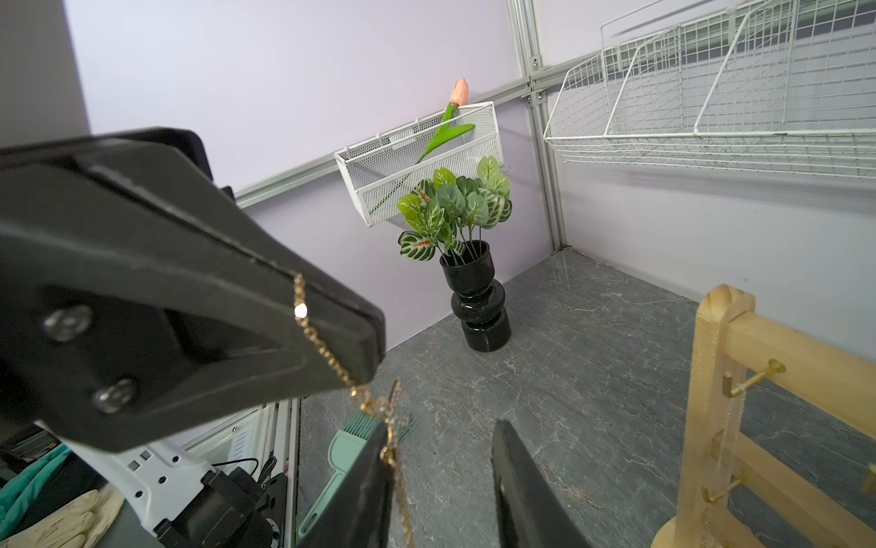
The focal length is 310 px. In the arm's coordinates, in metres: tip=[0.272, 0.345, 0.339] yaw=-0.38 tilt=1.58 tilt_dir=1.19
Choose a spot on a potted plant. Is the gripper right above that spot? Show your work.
Potted plant: at (454, 206)
Going straight down, the gripper lands at: (442, 441)
Gap right in the image ~ 0.004 m
Gap up in the image ~ 0.422 m
Image right, in the arm's axes = (cos(yaw), sin(yaw)) = (cos(-0.38), sin(-0.38)) = (0.929, -0.371)
Image up, in the arm's axes = (-sin(yaw), cos(yaw)) = (0.371, 0.929)
Move = gap right * image right + gap up * image up = 0.004 * (0.929, -0.371) + 0.422 * (0.371, 0.929) = (0.160, 0.391) m
Goal = tip + move = (0.272, 0.345) + (0.160, 0.391) = (0.432, 0.736) m
Length of the move = sqrt(0.160**2 + 0.391**2) = 0.422 m
Lined up (within 0.02 m)? 0.422 >= 0.02, so no
